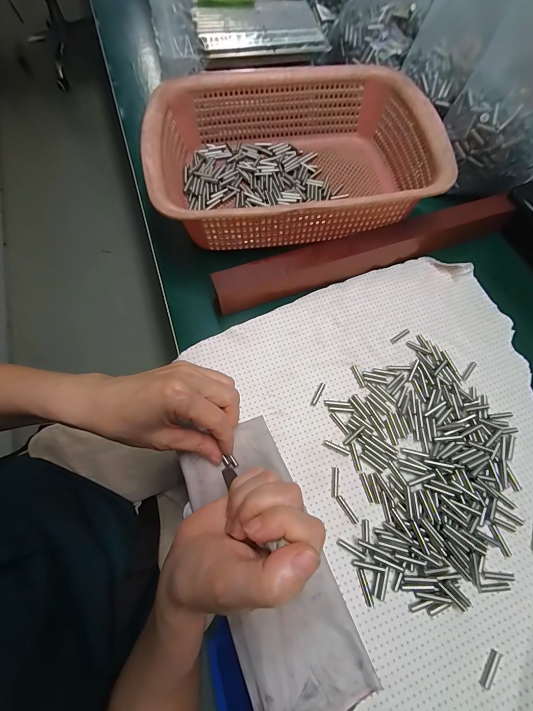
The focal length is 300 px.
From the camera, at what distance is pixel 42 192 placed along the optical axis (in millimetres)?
1480

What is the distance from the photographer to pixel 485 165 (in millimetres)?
335

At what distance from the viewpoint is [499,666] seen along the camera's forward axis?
19.6cm

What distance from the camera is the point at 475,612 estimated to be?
21.0cm

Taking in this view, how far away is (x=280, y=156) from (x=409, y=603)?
490mm

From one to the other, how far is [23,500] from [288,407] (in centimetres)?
23.2

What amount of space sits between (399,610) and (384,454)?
0.11 meters

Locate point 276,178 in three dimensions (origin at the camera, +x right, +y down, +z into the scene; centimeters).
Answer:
(1.4, -22.4, 38.9)

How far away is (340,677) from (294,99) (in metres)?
0.56

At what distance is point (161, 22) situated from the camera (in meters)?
0.35

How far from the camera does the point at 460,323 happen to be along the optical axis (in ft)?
1.03

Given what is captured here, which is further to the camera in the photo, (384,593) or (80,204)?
(80,204)

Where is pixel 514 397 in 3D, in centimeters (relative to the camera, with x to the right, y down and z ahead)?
(23.7, 4.0, 27.8)

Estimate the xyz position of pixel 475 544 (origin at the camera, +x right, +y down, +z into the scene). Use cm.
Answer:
(15.9, 14.4, 22.1)

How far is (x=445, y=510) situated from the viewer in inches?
9.01

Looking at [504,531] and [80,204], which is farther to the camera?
[80,204]

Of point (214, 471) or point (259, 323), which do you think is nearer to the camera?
point (214, 471)

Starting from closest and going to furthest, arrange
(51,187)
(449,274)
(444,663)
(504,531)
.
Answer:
(444,663)
(504,531)
(449,274)
(51,187)

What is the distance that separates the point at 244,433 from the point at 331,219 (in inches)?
8.89

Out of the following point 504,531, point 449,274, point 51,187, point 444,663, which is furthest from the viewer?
point 51,187

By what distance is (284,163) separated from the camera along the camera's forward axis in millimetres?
400

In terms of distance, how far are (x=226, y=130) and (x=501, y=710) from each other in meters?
0.60

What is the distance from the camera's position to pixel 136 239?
5.293 ft
